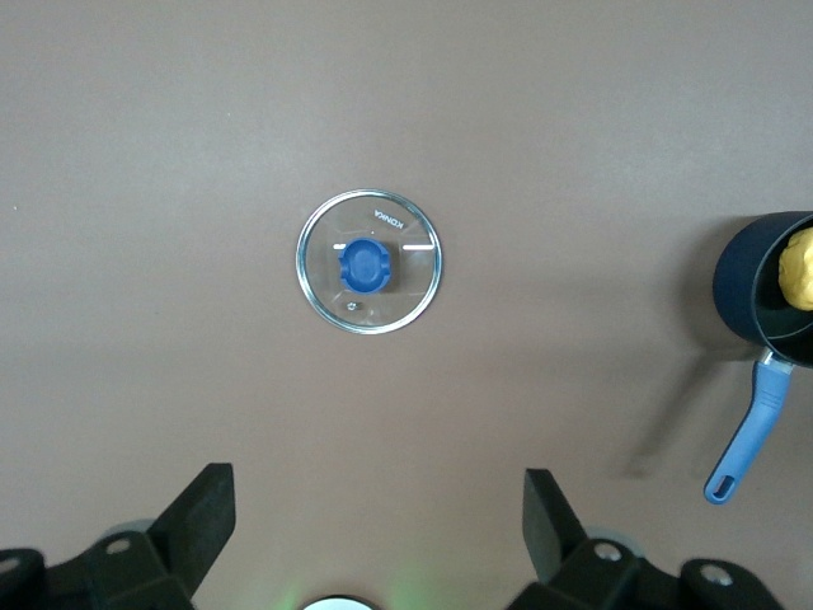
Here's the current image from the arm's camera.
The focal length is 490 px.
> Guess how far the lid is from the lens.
537 millimetres
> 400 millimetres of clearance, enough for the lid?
yes
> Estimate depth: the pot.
503 millimetres
